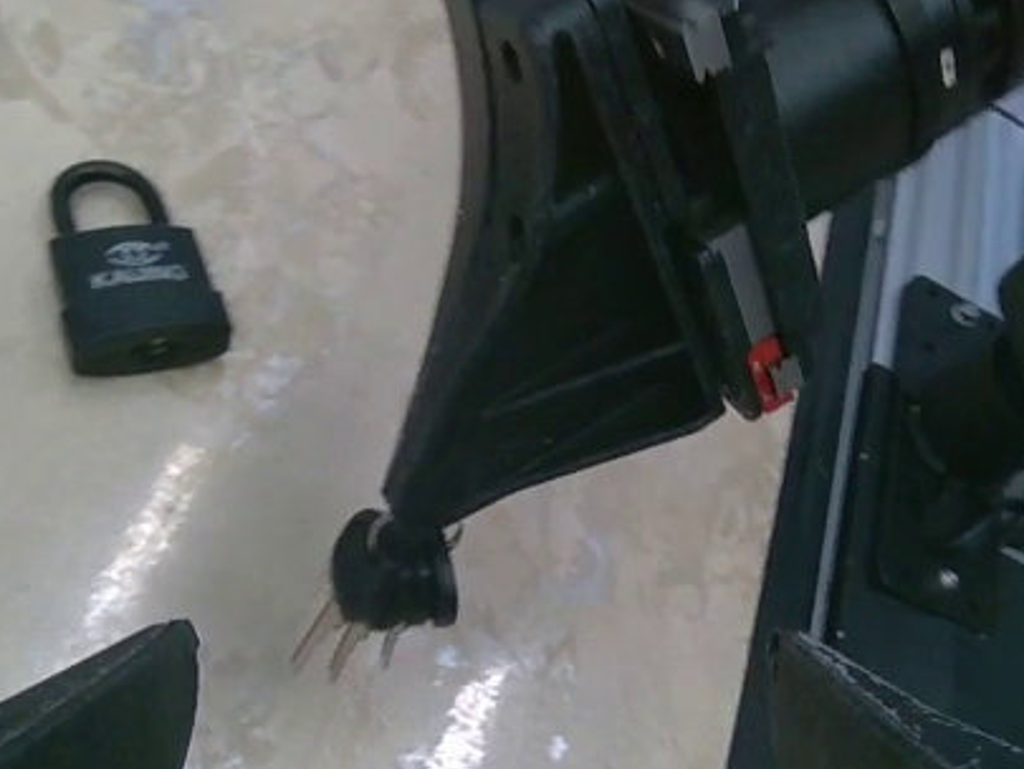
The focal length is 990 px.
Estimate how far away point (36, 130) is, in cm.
38.7
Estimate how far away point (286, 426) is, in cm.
38.0
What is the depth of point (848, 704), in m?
0.112
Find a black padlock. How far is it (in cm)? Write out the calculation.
Location: (140, 302)
Endpoints: (56, 278), (200, 253)
Size in pixels = sqrt((200 - 56)**2 + (278 - 253)**2) = 146 px
Physical size ~ 5.1 cm
Distance from the camera = focal length * physical size / size in pixels = 990 * 5.1 / 146 = 34.6 cm
